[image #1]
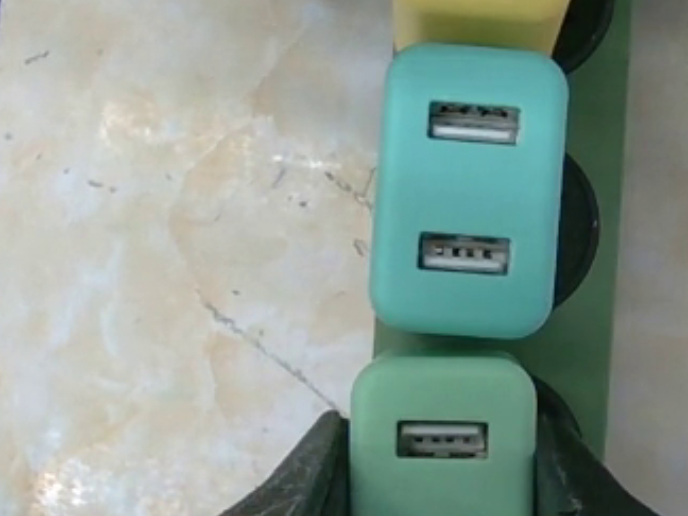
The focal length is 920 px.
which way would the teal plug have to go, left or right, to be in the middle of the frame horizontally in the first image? left
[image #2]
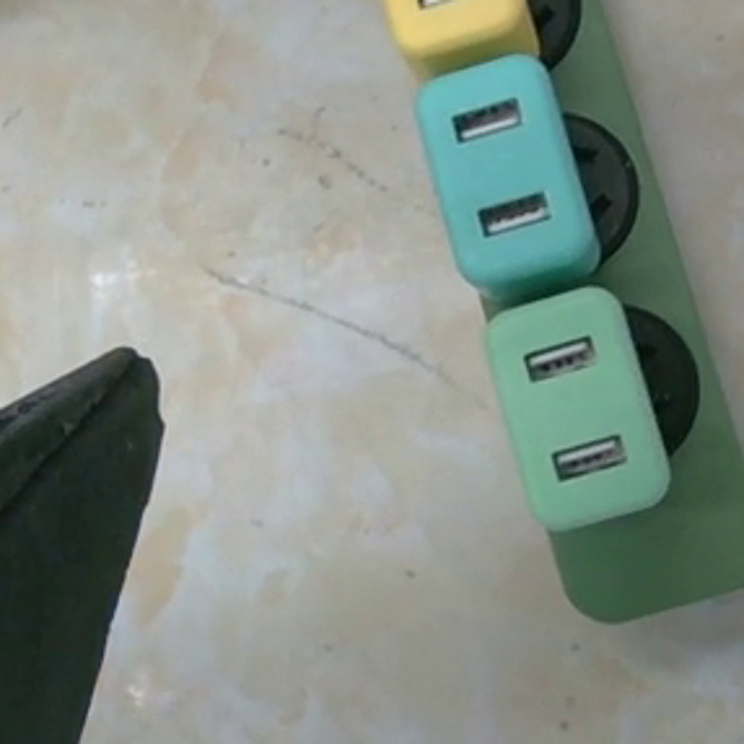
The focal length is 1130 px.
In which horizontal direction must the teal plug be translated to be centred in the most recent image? left
